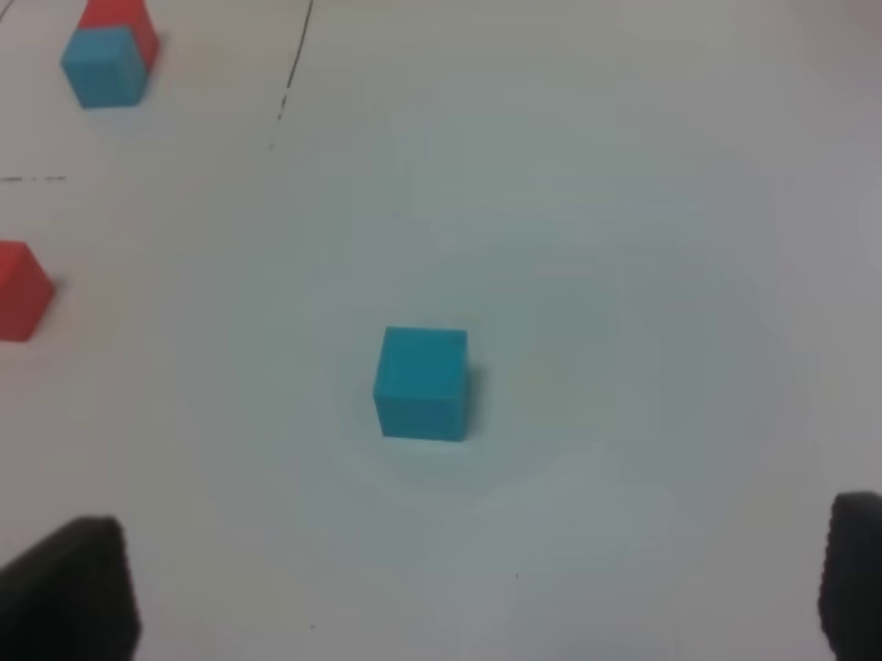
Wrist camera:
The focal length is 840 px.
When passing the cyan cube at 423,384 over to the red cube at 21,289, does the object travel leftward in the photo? yes
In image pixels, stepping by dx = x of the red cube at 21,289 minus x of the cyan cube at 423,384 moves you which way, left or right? left
